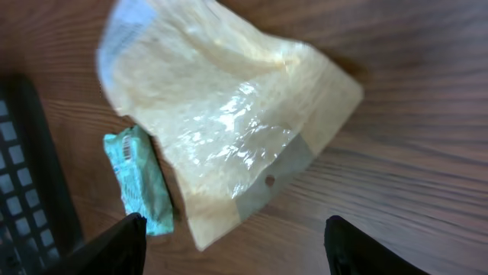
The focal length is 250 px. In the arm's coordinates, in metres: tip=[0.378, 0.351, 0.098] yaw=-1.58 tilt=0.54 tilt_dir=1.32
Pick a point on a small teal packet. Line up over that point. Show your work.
Small teal packet: at (127, 147)
Going straight down, the gripper lands at: (310, 150)
Gap right in the image ≈ -0.187 m
Gap up in the image ≈ -0.029 m
Image right, in the arm's axes = (cos(yaw), sin(yaw)) = (cos(-1.58), sin(-1.58)) = (-0.009, -1.000)
Image up, in the arm's axes = (-sin(yaw), cos(yaw)) = (1.000, -0.009)
Move = gap right × image right + gap up × image up = -0.187 × (-0.009, -1.000) + (-0.029) × (1.000, -0.009) = (-0.027, 0.187) m
Target = tip + move = (0.378, 0.351) + (-0.027, 0.187) = (0.351, 0.538) m
Distance to move = √((-0.027)² + 0.187²) = 0.189 m
Lined up to begin with (within 0.02 m)? 0.189 ≥ 0.02, so no
